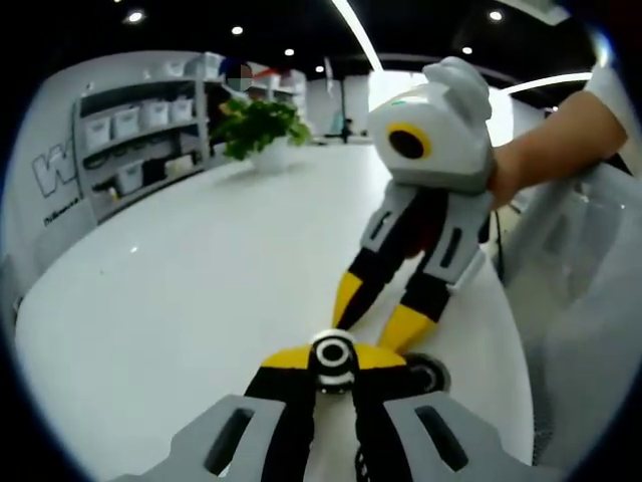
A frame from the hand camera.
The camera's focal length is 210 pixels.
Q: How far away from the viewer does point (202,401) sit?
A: approximately 99 millimeters
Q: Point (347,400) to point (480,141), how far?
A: approximately 174 millimeters
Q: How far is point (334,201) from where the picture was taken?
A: approximately 408 millimeters
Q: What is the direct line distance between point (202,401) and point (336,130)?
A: approximately 2164 millimeters
